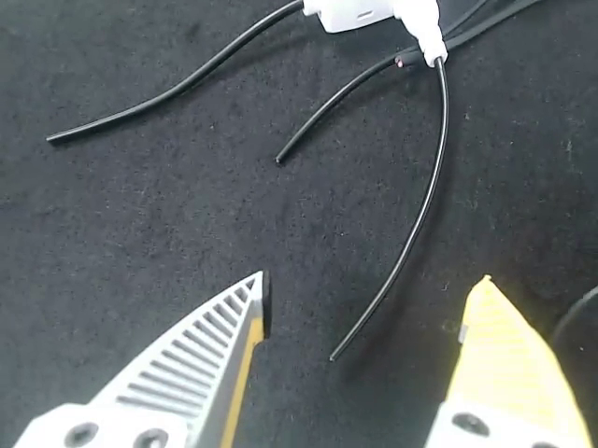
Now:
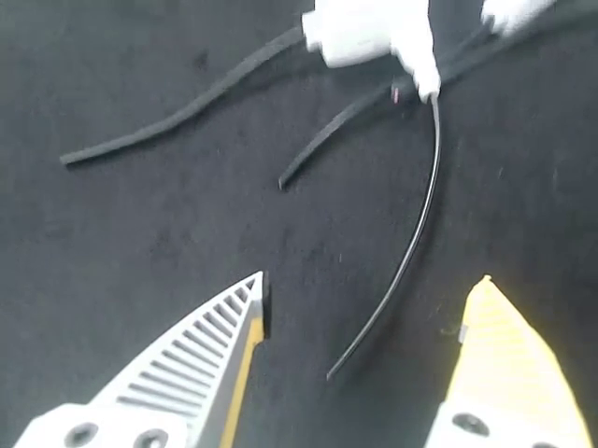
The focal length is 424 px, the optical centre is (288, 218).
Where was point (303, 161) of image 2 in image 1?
[301, 136]
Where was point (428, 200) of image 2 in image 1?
[434, 176]
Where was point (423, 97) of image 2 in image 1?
[430, 61]
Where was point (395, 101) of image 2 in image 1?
[399, 67]
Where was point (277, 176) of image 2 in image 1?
[274, 151]
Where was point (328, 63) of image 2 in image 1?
[327, 32]
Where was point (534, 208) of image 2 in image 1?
[547, 181]
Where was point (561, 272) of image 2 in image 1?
[575, 248]
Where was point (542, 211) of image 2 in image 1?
[555, 184]
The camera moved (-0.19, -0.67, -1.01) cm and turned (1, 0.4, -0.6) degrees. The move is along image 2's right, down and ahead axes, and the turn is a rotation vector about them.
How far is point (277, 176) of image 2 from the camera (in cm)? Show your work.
Match in image 1: (274, 151)
Lens distortion: small
Corrected for the turn = (274, 151) rotated by (-1, -0.4, 0.6) degrees = (272, 158)
Disparity in y = 158 - 176 = -18 px
Pixels from centre = 158 - 218 = -60 px
Depth = (focal length * move down - pixels from centre * move ahead) / disparity = (424 * (-0.67) - (-60) * (-1.01)) / (-18) = (-284.08 - 60.6) / (-18) = -344.68 / (-18) = 19.1 cm
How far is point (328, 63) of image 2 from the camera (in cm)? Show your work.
Match in image 1: (327, 32)
Lens distortion: small
Corrected for the turn = (327, 32) rotated by (-1, -0.4, 0.6) degrees = (326, 41)
Disparity in y = 41 - 63 = -22 px
Pixels from centre = 41 - 218 = -177 px
Depth = (focal length * move down - pixels from centre * move ahead) / disparity = (424 * (-0.67) - (-177) * (-1.01)) / (-22) = (-284.08 - 178.77) / (-22) = -462.85 / (-22) = 21.0 cm
